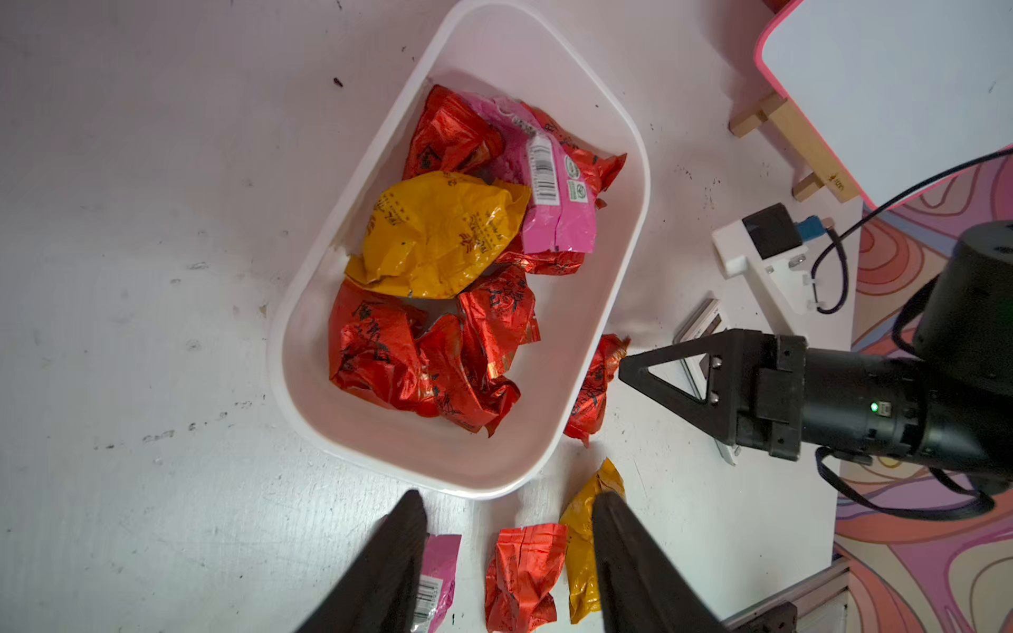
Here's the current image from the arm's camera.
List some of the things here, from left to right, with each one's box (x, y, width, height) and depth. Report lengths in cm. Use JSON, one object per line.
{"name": "red candy wrapper", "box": [328, 280, 110, 137], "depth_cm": 18.5}
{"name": "yellow candy wrapper", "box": [346, 171, 184, 128], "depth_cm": 18.8}
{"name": "red candy wrapper", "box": [403, 85, 101, 95], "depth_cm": 21.0}
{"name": "pink candy wrapper", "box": [409, 535, 52, 98], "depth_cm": 20.7}
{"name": "red candy wrapper", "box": [417, 314, 103, 122], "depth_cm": 20.6}
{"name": "red candy wrapper", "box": [457, 266, 83, 113], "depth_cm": 21.0}
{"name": "pink candy wrapper", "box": [460, 93, 136, 160], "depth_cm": 19.1}
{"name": "red candy wrapper", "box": [485, 524, 82, 109], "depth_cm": 25.1}
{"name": "red candy wrapper", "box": [495, 235, 91, 41], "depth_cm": 23.8}
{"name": "red candy wrapper", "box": [525, 104, 102, 93], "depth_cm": 23.6}
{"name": "yellow candy wrapper", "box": [560, 458, 65, 166], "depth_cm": 27.3}
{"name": "red candy wrapper", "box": [564, 334, 66, 112], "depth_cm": 27.3}
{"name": "wooden easel", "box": [728, 92, 132, 111], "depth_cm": 34.9}

